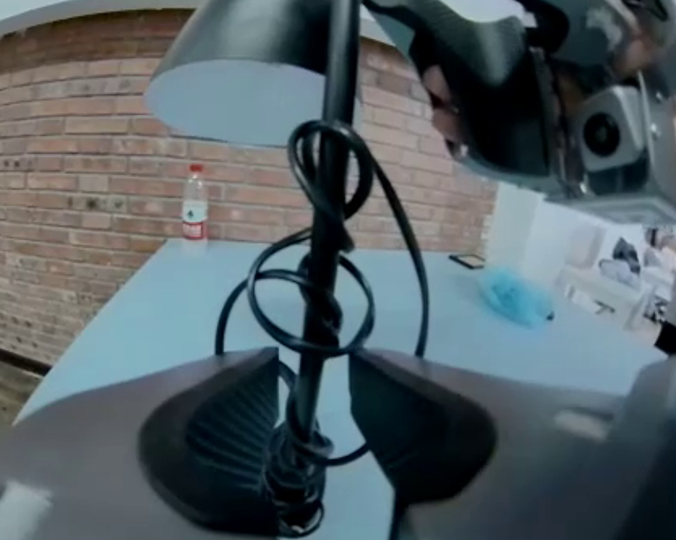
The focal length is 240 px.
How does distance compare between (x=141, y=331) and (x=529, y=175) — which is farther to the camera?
(x=141, y=331)

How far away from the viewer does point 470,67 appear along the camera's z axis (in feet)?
0.28

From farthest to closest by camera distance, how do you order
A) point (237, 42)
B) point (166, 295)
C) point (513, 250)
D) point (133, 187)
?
point (513, 250) → point (133, 187) → point (166, 295) → point (237, 42)

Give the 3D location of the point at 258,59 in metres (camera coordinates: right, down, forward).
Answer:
(-0.028, -0.079, 0.069)

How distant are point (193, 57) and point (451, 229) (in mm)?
1017

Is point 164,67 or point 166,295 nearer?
point 164,67

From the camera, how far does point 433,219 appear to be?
89.5cm

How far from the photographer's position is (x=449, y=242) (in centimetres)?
96.3

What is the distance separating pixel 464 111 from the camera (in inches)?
3.75

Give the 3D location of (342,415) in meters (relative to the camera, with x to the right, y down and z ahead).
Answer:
(0.009, 0.169, 0.269)

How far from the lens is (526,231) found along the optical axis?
0.87m

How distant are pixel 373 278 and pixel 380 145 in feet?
1.39

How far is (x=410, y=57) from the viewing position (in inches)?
3.97

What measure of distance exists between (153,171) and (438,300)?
83.1 cm

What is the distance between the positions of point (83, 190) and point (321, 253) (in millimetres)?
864

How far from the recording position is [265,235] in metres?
0.72

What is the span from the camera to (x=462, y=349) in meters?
0.41
